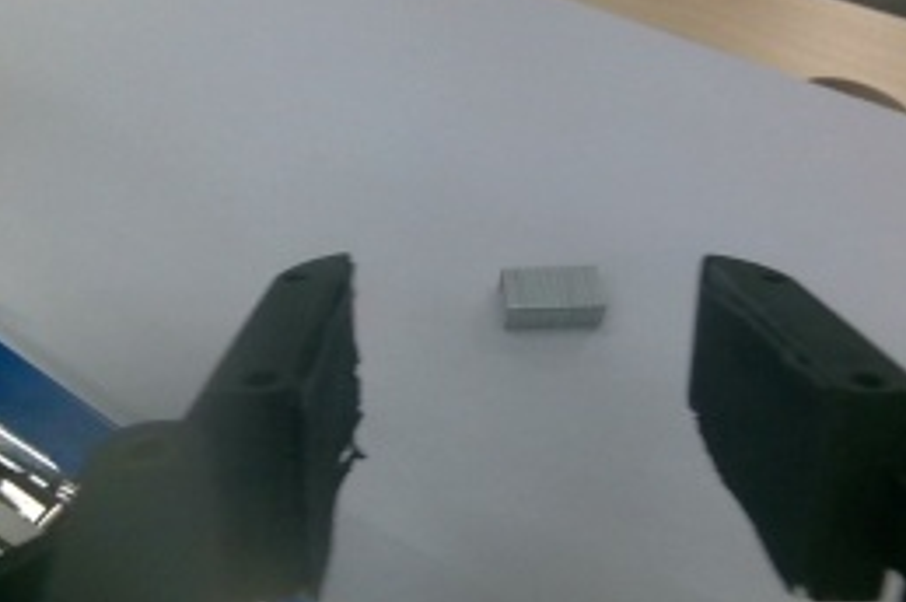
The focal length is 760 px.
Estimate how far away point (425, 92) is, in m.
0.236
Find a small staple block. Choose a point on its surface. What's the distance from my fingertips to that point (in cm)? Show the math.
Where the fingertips would meet: pixel (517, 309), depth ≈ 11.2 cm
Small staple block: pixel (554, 299), depth ≈ 17.9 cm
Ahead = object depth − fingertip depth = 17.9 − 11.2 = 6.7 cm
Right of the fingertips ≈ 1.4 cm
Down from the fingertips ≈ 0.2 cm
Total distance = √(ahead² + right² + down²) = √(6.7² + 1.4² + 0.2²) = 6.8 cm
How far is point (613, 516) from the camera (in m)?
0.154
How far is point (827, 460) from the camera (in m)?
0.068
